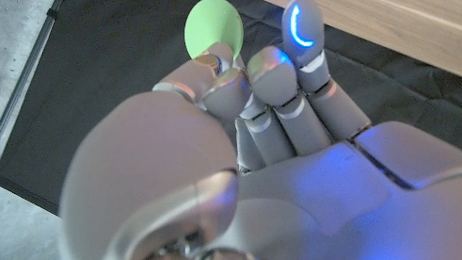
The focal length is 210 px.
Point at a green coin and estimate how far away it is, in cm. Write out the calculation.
Position in the image: (214, 27)
Edges: (184, 27), (243, 28)
Apparent size = √((243 − 184)² + (28 − 27)²) = 59 px
True size ≈ 3.8 cm
Depth = focal length × true size / apparent size = 210 × 3.8 / 59 = 13.5 cm
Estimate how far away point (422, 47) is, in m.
0.500
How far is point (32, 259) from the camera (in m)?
1.088
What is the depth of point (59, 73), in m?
0.654
